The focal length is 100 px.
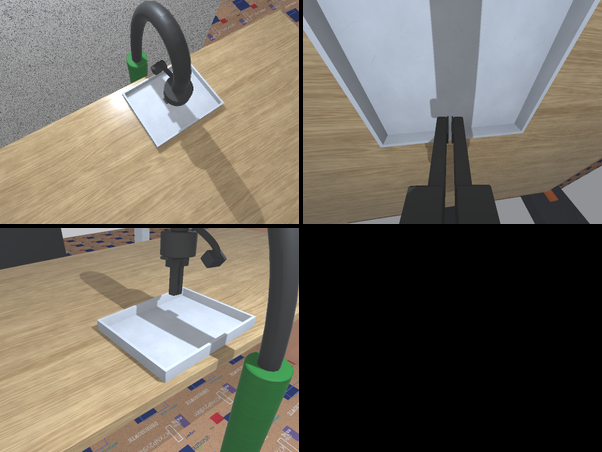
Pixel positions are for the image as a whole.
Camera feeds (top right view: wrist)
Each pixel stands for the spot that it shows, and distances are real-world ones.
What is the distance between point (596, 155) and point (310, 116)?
3.083 feet

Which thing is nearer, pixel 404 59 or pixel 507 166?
pixel 404 59

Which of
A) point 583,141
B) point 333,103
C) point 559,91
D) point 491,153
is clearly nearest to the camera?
point 333,103

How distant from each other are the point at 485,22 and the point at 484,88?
0.09 m

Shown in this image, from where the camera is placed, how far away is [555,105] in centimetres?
24.3

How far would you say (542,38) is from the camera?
0.15 m

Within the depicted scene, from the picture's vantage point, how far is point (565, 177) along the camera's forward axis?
0.58 meters

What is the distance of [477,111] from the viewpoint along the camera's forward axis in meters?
0.22

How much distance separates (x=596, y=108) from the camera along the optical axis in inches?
10.60

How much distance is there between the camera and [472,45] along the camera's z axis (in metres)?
0.15

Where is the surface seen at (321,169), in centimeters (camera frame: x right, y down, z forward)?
(-33.9, 14.9, 27.0)

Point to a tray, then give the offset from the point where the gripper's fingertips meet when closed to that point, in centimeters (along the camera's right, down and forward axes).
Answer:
(444, 60), offset (-0.9, -8.8, 2.8)

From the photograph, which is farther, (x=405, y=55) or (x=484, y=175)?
(x=484, y=175)

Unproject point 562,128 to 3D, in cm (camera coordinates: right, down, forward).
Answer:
(31.7, 4.6, 30.1)

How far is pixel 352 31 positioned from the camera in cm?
12.4

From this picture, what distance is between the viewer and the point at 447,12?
0.12 m

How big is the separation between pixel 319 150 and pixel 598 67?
60.0 cm

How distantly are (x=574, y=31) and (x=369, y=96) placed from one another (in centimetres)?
30.6
